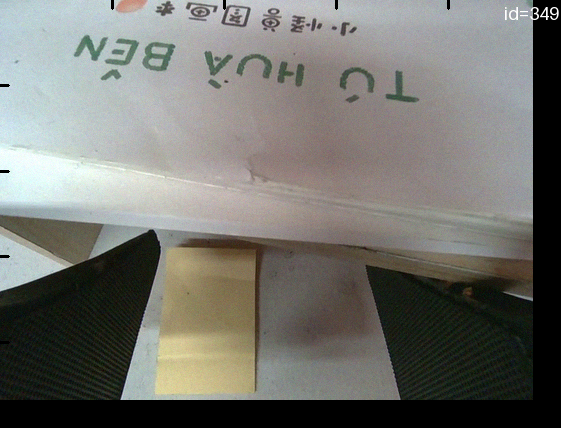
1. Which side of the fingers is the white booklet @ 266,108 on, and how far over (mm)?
right: 2 millimetres
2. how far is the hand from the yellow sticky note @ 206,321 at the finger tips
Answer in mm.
65 millimetres
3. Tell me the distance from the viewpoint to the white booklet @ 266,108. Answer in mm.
76 millimetres
